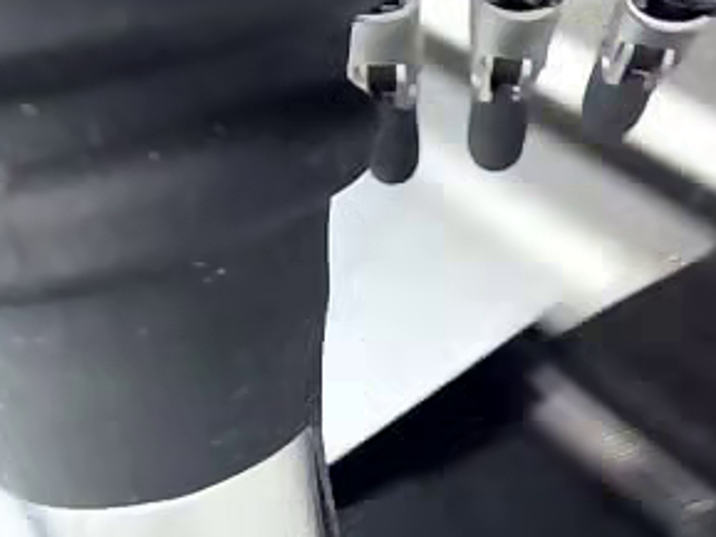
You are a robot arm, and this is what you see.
> Is the surface at (704, 6) out past 90 millimetres from the camera?
1) Yes 2) No
1)
> Is the surface at (214, 456) out past 30 millimetres from the camera?
1) No 2) Yes
2)
> Is the surface at (268, 399) out past 80 millimetres from the camera?
1) Yes 2) No
2)
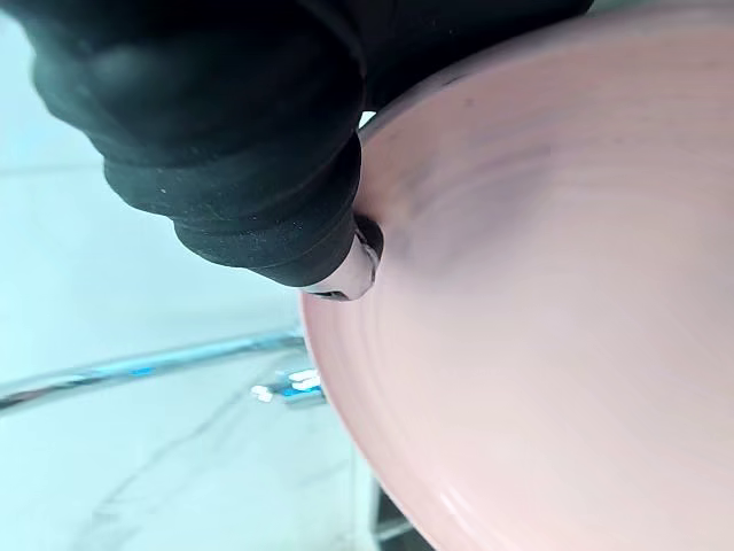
> Is the surface at (315, 268) out past 100 millimetres from the camera?
1) Yes 2) No
2)
> Is the surface at (694, 400) out past 80 millimetres from the camera?
1) No 2) Yes
2)
> Is the surface at (700, 457) out past 280 millimetres from the camera?
1) No 2) Yes
1)
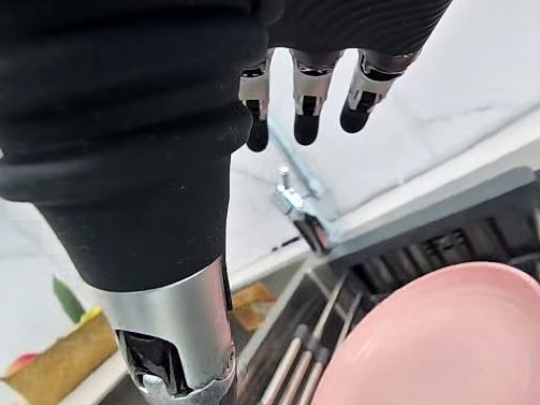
> Is the surface at (467, 70) out past 830 millimetres from the camera?
1) No 2) Yes
1)
> Is the surface at (123, 382) out past 1000 millimetres from the camera?
1) No 2) Yes
1)
> Is the surface at (408, 358) out past 100 millimetres from the camera?
1) Yes 2) No
1)
